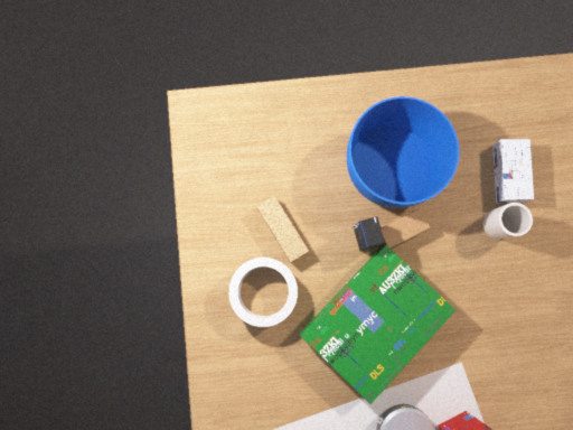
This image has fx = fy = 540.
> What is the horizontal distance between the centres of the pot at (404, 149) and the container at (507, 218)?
19 cm
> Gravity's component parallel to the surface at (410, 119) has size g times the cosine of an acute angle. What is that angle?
10°
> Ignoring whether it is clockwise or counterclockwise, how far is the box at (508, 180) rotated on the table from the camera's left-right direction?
89°
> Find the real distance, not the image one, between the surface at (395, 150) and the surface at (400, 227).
13 cm
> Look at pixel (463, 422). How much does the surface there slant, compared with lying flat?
90°
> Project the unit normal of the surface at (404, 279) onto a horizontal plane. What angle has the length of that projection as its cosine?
90°
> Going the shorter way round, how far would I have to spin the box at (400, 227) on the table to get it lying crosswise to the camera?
27°
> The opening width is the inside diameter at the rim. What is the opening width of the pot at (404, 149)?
15 cm
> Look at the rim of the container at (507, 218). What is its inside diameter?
4 cm
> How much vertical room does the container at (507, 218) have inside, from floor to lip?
6 cm
